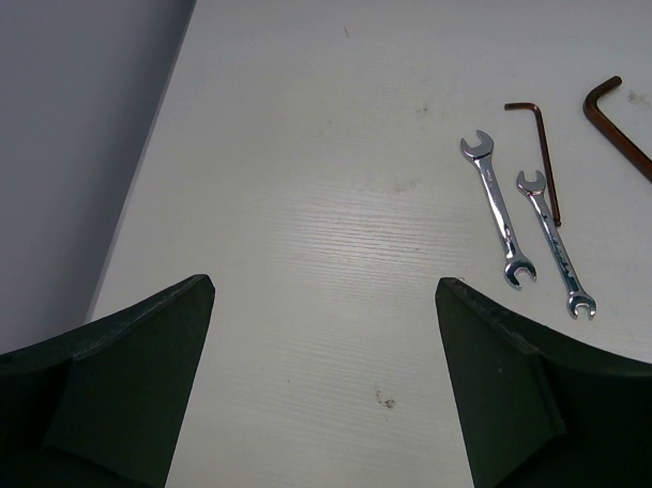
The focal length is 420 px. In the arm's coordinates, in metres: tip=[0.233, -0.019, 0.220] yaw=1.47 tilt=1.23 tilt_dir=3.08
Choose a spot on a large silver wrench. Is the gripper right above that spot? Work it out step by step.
Large silver wrench: pixel (479, 155)
Where the gripper would land: (366, 345)
Gap right in the picture ~ 0.108 m
Gap up in the picture ~ 0.167 m
Picture right, in the arm's axes = (cos(yaw), sin(yaw)) = (cos(1.47), sin(1.47)) = (0.101, 0.995)
Picture up, in the arm's axes = (-sin(yaw), cos(yaw)) = (-0.995, 0.101)
Move = gap right * picture right + gap up * picture up = 0.108 * (0.101, 0.995) + 0.167 * (-0.995, 0.101) = (-0.155, 0.124) m
Target = tip + move = (0.233, -0.019) + (-0.155, 0.124) = (0.078, 0.105) m
Length of the move = sqrt((-0.155)**2 + 0.124**2) = 0.198 m
Lined up (within 0.02 m)? 0.198 >= 0.02, so no
